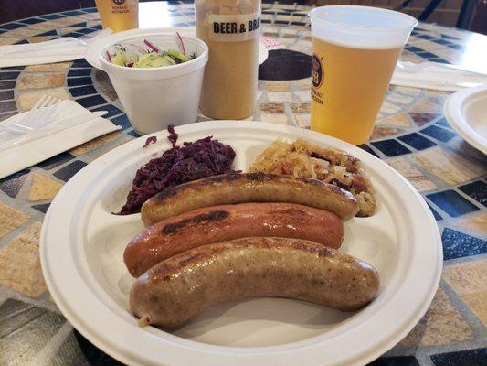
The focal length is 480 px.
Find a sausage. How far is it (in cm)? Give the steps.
Position in the image: (250, 278)
Edge pixels: (132, 289), (375, 269)
Apparent size = sqrt((375 - 132)^2 + (289 - 269)^2) = 244 px
Actual size ≈ 14.3 cm
Depth = focal length * actual size / apparent size = 480 * 14.3 / 244 = 28.1 cm
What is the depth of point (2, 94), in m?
0.484
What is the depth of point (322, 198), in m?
0.328
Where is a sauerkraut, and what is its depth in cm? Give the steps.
Position in the image: (318, 168)
Edge pixels: (265, 149), (371, 188)
Apparent size = sqrt((371 - 265)^2 + (188 - 149)^2) = 113 px
Actual size ≈ 8.7 cm
Depth = focal length * actual size / apparent size = 480 * 8.7 / 113 = 37.0 cm
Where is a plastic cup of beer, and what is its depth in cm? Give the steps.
Position in the image: (354, 66)
Edge pixels: (335, 135), (368, 7)
Apparent size = sqrt((368 - 335)^2 + (135 - 7)^2) = 132 px
Actual size ≈ 10.6 cm
Depth = focal length * actual size / apparent size = 480 * 10.6 / 132 = 38.5 cm
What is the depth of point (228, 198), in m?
0.330
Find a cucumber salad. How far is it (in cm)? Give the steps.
Position in the image: (149, 55)
Edge pixels: (107, 56), (195, 54)
Apparent size = sqrt((195 - 107)^2 + (56 - 54)^2) = 88 px
Actual size ≈ 7.6 cm
Depth = focal length * actual size / apparent size = 480 * 7.6 / 88 = 41.5 cm
